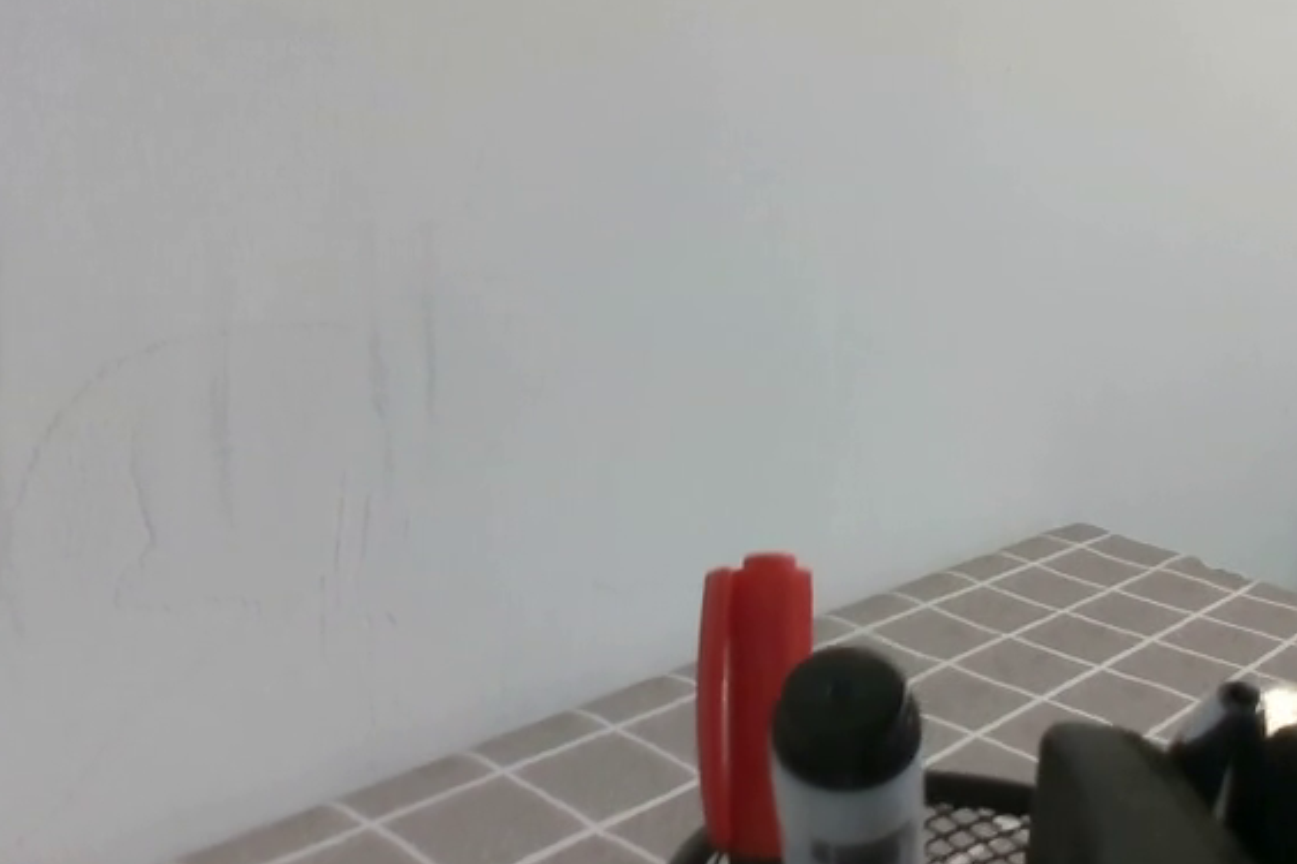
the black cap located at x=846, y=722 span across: 1.4 cm
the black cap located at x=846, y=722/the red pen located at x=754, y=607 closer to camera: the black cap
